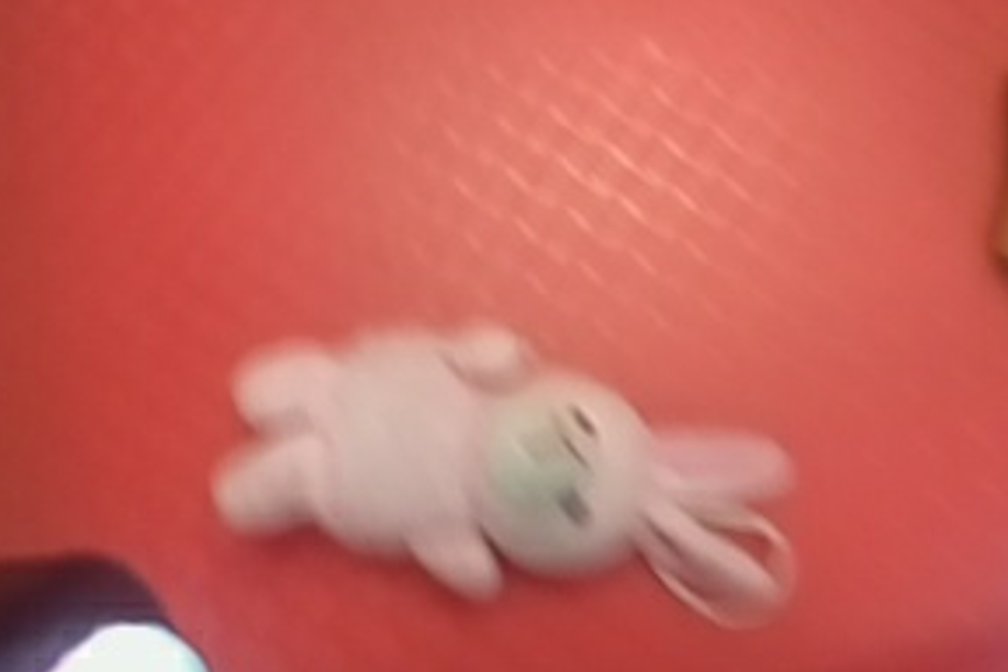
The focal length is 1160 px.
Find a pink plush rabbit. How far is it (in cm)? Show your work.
Pixel: (446, 453)
Edge pixels: (246, 417), (755, 512)
Span in pixels = √((755 - 246)² + (512 - 417)²) = 518 px
Actual span ≈ 10.9 cm
Distance = focal length · actual span / span in pixels = 1160 · 10.9 / 518 = 24.4 cm
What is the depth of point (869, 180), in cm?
26.5
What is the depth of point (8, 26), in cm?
25.8
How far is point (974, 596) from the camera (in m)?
0.247
